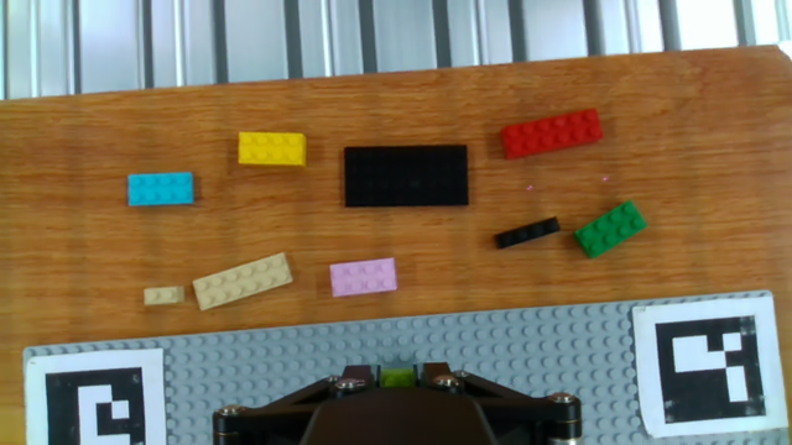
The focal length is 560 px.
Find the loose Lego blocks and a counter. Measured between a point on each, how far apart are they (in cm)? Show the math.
Loose Lego blocks: pixel (363, 277), depth ~ 28.2 cm
Counter: pixel (693, 147), depth ~ 29.3 cm
Gap in the image plane ~ 18.5 cm
Depth gap = 29.3 - 28.2 = 1.1 cm
Distance = sqrt(gap in the image plane**2 + depth gap**2) = sqrt(18.5**2 + 1.1**2) = 18.5 cm
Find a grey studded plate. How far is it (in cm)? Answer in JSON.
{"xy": [496, 352], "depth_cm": 28.4}
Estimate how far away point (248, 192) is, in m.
0.296
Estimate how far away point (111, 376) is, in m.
0.288
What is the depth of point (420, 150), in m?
0.291
